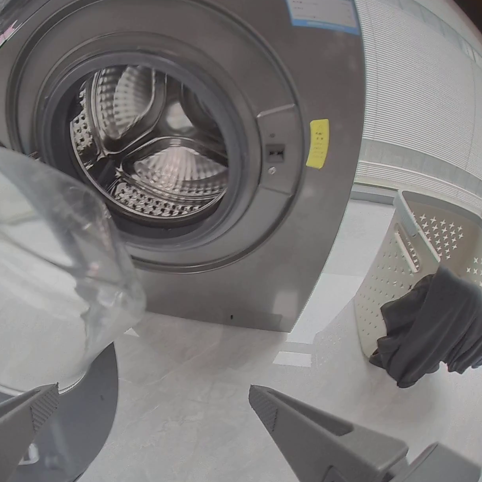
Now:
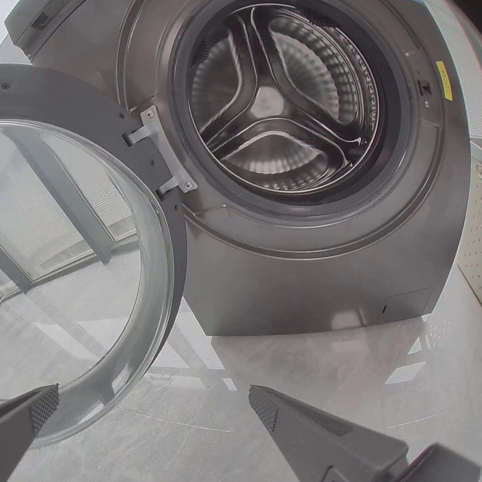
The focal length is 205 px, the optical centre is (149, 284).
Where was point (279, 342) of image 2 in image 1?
[156, 318]
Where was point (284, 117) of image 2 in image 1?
[189, 136]
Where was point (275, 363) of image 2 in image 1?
[147, 332]
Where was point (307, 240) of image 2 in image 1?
[150, 258]
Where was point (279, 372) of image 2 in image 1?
[148, 340]
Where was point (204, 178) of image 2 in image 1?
[75, 209]
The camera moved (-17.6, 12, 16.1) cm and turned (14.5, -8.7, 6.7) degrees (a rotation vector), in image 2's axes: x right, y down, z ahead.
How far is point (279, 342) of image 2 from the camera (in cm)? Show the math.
In image 1: (156, 318)
Lens distortion: too large to triangulate
Estimated depth: about 43.9 cm
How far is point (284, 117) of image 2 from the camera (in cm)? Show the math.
In image 1: (189, 136)
Lens distortion: too large to triangulate
Estimated depth: about 33.8 cm
